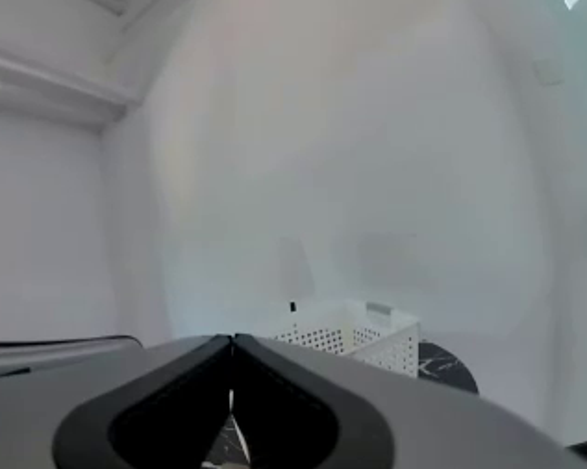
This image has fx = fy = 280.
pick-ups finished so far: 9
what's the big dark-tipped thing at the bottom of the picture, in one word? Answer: gripper
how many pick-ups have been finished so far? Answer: 9 pick-ups have been finished so far.
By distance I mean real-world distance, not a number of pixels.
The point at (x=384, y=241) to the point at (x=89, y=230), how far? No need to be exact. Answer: 1.67 m
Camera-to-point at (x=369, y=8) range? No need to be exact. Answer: 0.91 m
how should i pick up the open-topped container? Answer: grip it by the rim
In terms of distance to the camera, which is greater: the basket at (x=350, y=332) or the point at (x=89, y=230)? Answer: the point at (x=89, y=230)
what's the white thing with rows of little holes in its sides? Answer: a plastic basket
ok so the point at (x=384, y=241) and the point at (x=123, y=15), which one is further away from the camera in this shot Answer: the point at (x=123, y=15)
